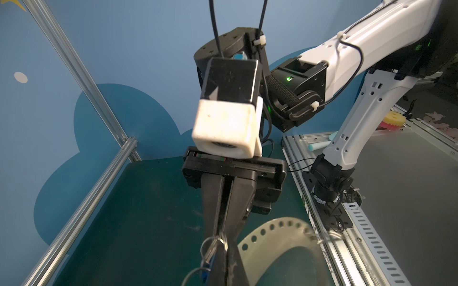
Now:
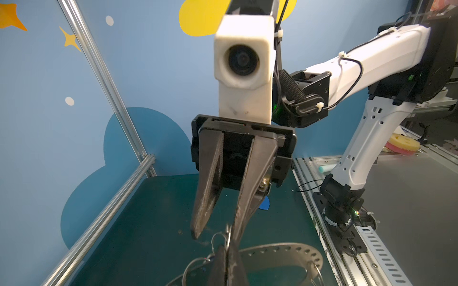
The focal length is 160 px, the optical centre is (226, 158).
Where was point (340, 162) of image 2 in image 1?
[333, 142]
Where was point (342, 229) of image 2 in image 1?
[331, 207]
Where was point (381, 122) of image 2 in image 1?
[380, 99]
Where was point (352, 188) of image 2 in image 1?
[343, 168]
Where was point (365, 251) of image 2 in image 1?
[350, 226]
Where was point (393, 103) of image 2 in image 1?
[395, 77]
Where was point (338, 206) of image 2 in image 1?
[328, 186]
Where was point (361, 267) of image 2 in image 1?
[346, 241]
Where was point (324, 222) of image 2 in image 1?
[313, 200]
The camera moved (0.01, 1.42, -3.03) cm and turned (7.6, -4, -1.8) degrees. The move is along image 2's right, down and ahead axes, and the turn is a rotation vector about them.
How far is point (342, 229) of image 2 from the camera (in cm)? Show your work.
Match in image 1: (331, 207)
Lens distortion: small, but non-square pixels can throw off triangulation
Estimated depth ≈ 45.6 cm
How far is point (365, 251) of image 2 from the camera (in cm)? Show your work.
Match in image 1: (350, 226)
Lens distortion: small, but non-square pixels can throw off triangulation
Estimated depth ≈ 41.4 cm
